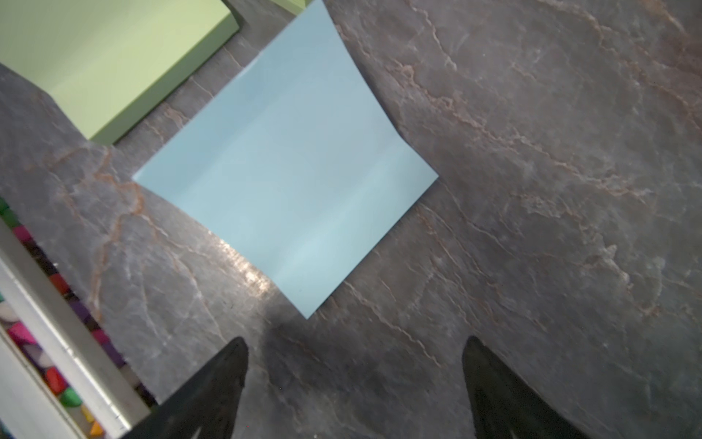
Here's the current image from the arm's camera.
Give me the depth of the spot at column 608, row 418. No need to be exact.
115 millimeters.
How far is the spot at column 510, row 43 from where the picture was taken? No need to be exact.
120 millimeters.
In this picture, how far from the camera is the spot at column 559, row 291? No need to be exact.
116 millimeters.
